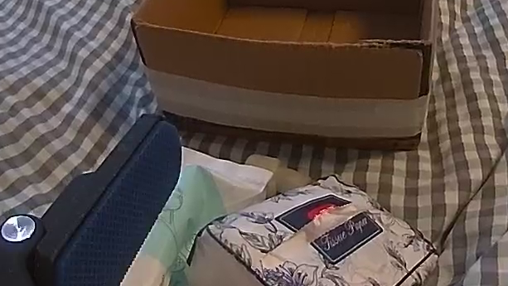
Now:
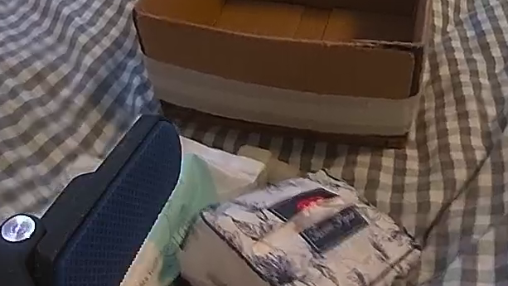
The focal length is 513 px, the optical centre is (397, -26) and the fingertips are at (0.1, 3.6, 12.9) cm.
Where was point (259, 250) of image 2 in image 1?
[269, 263]
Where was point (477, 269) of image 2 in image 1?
[498, 271]
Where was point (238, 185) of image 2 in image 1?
[245, 196]
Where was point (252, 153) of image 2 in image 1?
[260, 162]
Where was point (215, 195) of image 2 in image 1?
[222, 207]
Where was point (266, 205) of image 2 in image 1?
[275, 215]
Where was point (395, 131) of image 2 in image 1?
[406, 133]
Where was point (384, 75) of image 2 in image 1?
[392, 75]
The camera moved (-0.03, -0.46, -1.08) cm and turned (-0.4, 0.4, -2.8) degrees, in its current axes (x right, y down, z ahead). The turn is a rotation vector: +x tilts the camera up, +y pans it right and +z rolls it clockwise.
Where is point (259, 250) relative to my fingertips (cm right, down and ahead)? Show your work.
In image 1: (269, 263)
Lens distortion: too large to triangulate
Depth by eye ≈ 21.2 cm
Right of the camera ≈ -6.6 cm
Down from the camera ≈ 13.1 cm
Offset = (right, down, depth) − fingertips = (-6.6, 13.1, 21.2) − (0.1, 3.6, 12.9) = (-6.7, 9.5, 8.3) cm
Would closing now pinch that exact spot? no
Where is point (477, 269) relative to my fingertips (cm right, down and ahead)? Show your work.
In image 1: (498, 271)
Lens distortion: too large to triangulate
Depth by eye ≈ 24.5 cm
Right of the camera ≈ 4.4 cm
Down from the camera ≈ 16.1 cm
Offset = (right, down, depth) − fingertips = (4.4, 16.1, 24.5) − (0.1, 3.6, 12.9) = (4.3, 12.5, 11.6) cm
Would closing now pinch that exact spot? no
